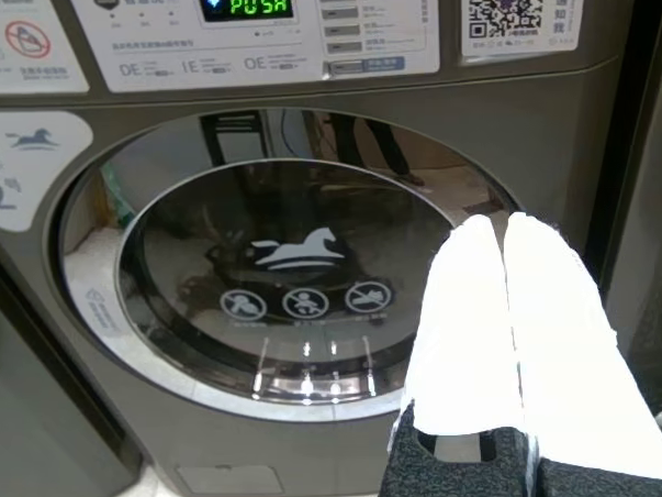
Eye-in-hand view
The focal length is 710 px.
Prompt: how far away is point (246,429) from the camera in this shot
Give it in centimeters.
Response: I'd say 109.4 cm.

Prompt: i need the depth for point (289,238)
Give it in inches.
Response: That's 32.0 in.

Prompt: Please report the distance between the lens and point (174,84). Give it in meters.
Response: Around 0.643 m.

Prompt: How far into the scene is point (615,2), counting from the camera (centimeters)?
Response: Estimated at 58.4 cm.

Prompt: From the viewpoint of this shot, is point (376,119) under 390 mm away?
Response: no

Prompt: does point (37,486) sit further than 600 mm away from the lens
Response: yes

